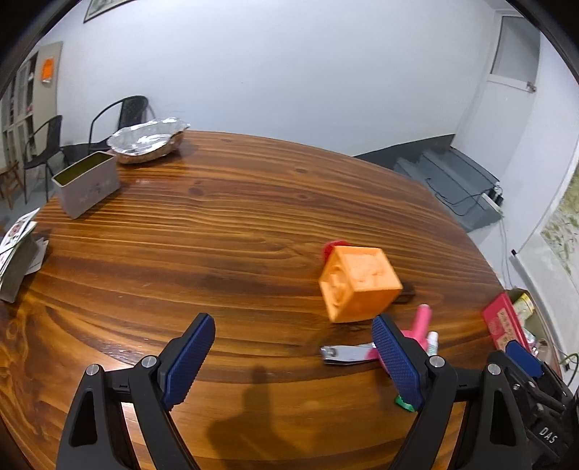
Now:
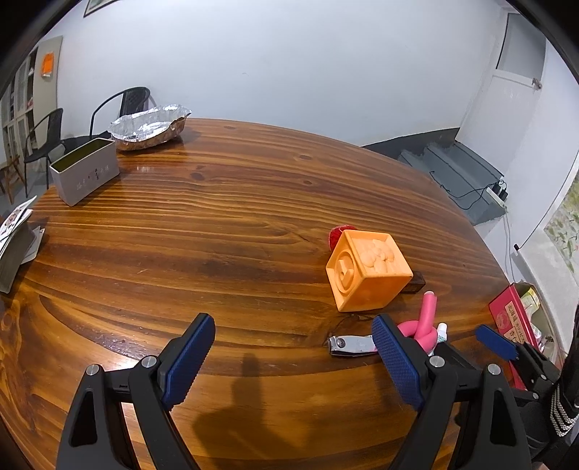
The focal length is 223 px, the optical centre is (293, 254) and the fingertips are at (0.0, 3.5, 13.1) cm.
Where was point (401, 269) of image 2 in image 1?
[391, 282]
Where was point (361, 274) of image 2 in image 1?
[352, 288]
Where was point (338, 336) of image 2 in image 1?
[331, 346]
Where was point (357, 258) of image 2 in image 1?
[348, 273]
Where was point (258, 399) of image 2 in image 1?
[255, 404]
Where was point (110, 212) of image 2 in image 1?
[111, 226]
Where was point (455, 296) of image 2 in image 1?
[446, 305]
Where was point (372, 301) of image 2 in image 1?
[363, 312]
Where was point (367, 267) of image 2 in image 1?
[357, 282]
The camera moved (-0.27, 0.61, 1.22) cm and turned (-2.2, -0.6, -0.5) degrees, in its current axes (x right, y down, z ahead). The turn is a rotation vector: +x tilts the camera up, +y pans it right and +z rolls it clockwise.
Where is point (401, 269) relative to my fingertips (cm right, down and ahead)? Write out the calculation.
In image 1: (391, 282)
Lens distortion: small
Without the rotation = (391, 282) rotated by (2.2, 0.6, 0.5) degrees = (393, 274)
Parallax in x = 393 - 401 = -8 px, too small to triangulate
Estimated depth: about 17.3 cm
Right of the camera: about 9.2 cm
Down from the camera: about 1.2 cm
Offset = (right, down, depth) - fingertips = (9.2, 1.2, 17.3) - (0.0, 3.5, 13.1) = (9.2, -2.3, 4.2) cm
Between the fingers? no
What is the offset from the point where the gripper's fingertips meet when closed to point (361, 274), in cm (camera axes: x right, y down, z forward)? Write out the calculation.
In image 1: (352, 288)
Lens distortion: small
Without the rotation = (352, 288) rotated by (2.2, 0.6, 0.5) degrees = (354, 280)
Parallax in x = 354 - 361 = -7 px, too small to triangulate
Estimated depth: about 16.4 cm
Right of the camera: about 5.2 cm
Down from the camera: about 1.5 cm
Offset = (right, down, depth) - fingertips = (5.2, 1.5, 16.4) - (0.0, 3.5, 13.1) = (5.2, -2.0, 3.3) cm
Between the fingers? no
